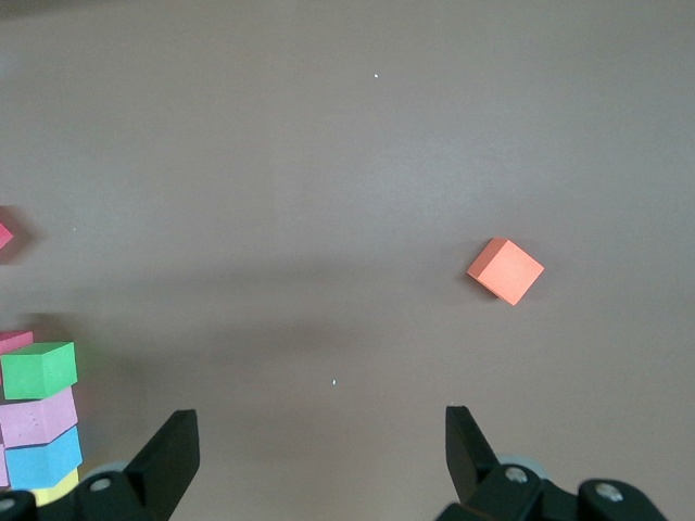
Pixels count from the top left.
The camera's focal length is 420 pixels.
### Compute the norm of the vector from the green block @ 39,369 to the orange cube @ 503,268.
roughly 62.5 cm

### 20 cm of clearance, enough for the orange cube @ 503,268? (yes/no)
Yes

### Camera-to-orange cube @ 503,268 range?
The orange cube @ 503,268 sits about 52.8 cm away.

